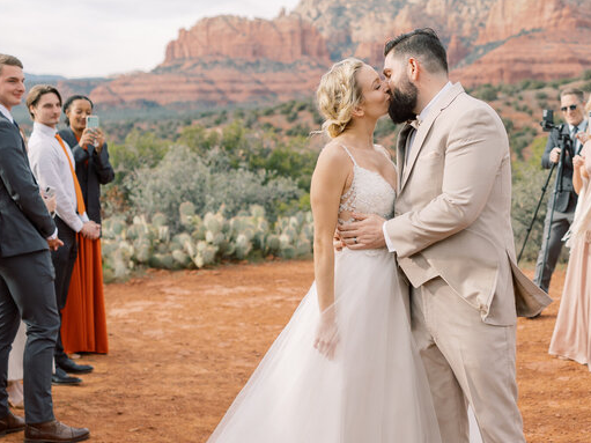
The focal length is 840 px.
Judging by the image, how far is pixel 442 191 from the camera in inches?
125

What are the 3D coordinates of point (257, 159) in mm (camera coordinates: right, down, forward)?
(-839, -1431, 19518)

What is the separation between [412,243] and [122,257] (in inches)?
367

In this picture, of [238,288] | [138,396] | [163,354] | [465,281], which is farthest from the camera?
[238,288]

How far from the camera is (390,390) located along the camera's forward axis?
3.53m

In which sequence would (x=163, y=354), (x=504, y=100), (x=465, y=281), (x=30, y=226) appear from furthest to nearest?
(x=504, y=100)
(x=163, y=354)
(x=30, y=226)
(x=465, y=281)

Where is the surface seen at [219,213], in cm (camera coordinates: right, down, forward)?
(-115, -12, 1309)

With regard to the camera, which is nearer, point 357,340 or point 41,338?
point 357,340

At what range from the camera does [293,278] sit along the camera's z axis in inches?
460

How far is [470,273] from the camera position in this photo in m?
3.17

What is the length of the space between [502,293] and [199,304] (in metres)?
7.14

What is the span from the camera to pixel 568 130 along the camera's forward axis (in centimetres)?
805

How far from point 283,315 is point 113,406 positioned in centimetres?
342

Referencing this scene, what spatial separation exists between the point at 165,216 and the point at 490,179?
1091 centimetres

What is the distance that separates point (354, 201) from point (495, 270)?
696mm

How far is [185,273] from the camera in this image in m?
12.2

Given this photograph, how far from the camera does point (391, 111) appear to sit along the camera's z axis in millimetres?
3435

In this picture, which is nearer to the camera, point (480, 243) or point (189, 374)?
point (480, 243)

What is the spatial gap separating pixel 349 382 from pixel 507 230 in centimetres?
91

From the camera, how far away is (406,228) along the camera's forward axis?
3189 millimetres

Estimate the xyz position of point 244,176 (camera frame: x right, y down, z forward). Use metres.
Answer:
(-0.93, -0.85, 16.07)

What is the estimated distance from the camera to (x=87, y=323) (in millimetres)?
7462
